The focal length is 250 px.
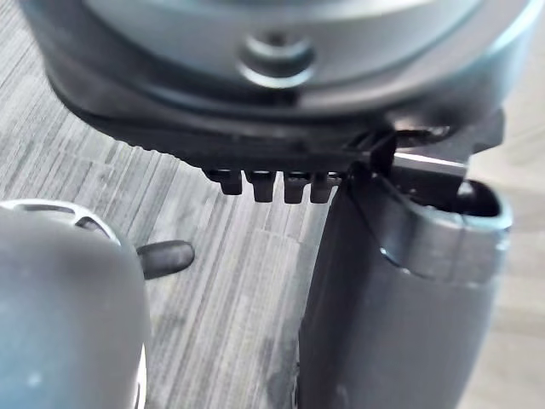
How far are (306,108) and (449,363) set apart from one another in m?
0.057

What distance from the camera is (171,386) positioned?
0.498m

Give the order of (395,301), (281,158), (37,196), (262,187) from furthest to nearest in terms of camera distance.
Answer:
(37,196) → (262,187) → (281,158) → (395,301)

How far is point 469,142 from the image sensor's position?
0.053m

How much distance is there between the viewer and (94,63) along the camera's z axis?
0.152ft

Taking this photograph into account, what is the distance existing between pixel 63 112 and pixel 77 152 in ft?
0.302

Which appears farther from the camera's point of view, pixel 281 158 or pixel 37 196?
pixel 37 196

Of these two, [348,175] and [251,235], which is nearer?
[348,175]

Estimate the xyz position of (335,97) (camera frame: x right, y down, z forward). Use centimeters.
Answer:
(1.0, -2.3, 4.7)

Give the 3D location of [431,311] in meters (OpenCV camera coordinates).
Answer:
(0.027, 0.017, 0.047)

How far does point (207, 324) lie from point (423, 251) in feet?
1.845

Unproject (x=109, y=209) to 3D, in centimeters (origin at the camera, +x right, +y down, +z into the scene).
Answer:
(-35.2, -2.1, 50.8)

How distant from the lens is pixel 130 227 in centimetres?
51.5

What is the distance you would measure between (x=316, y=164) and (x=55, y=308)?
0.167 metres

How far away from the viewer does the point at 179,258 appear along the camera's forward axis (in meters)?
0.531

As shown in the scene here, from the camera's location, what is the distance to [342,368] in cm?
5.5

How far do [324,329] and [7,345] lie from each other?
14.8 centimetres

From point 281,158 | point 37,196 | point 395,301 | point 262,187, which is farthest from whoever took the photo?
point 37,196

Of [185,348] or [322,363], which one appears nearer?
[322,363]

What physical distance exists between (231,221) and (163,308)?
0.738 feet

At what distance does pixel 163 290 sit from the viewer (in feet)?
1.696

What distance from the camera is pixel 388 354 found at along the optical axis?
1.98 inches

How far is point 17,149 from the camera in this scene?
0.479m
